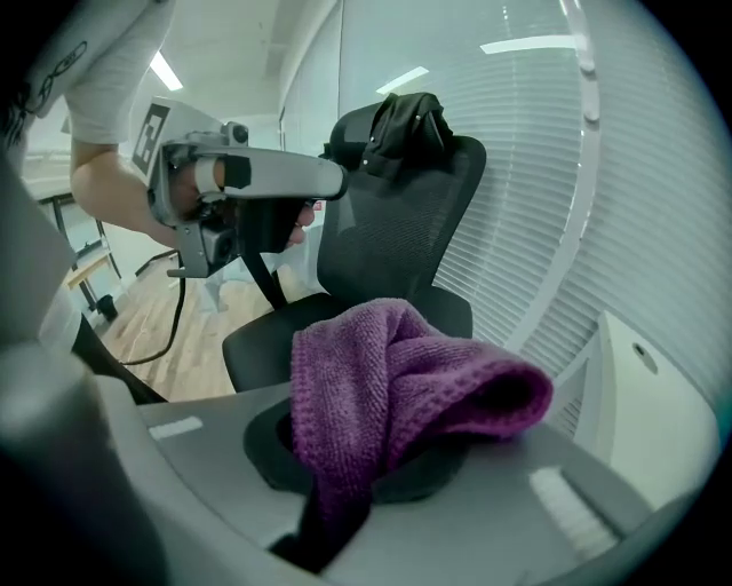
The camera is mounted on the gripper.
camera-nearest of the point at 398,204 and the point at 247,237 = the point at 247,237
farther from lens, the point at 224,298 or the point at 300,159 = the point at 224,298
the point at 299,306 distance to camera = 26 inches
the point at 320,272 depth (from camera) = 27 inches
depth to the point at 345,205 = 22 inches
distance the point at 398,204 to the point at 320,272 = 16 inches
